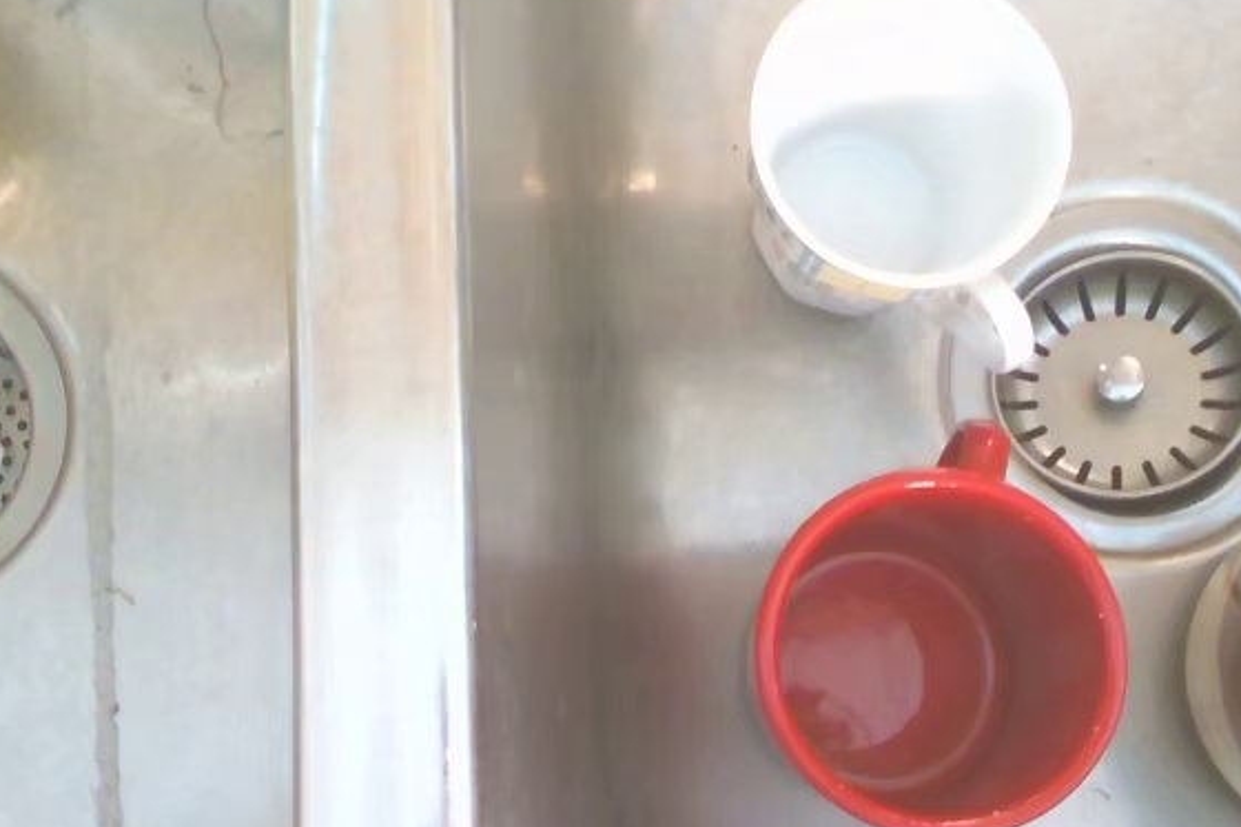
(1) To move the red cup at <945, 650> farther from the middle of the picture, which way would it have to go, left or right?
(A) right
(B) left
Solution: A
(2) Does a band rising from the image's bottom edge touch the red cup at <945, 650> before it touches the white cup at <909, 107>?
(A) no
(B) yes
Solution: B
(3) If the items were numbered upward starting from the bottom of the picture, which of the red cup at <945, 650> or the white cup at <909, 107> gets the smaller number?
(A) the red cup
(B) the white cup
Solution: A
